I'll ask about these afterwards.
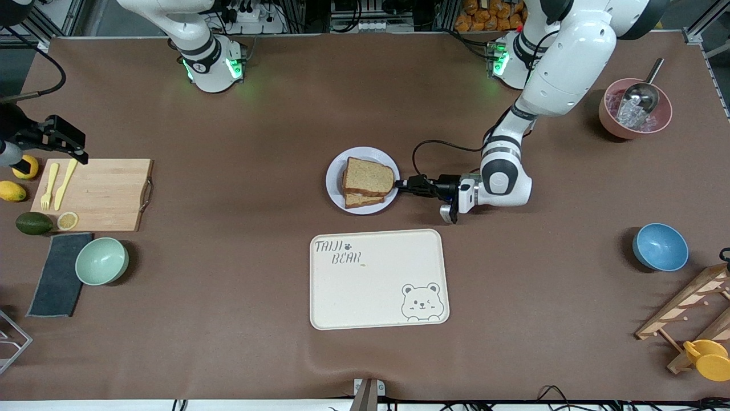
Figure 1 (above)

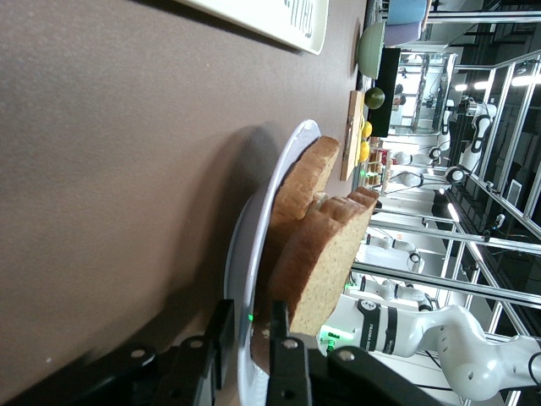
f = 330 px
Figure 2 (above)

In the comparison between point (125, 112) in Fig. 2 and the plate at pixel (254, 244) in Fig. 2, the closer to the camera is point (125, 112) in Fig. 2.
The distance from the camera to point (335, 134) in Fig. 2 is 65 cm.
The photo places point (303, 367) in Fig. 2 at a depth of 10 cm.
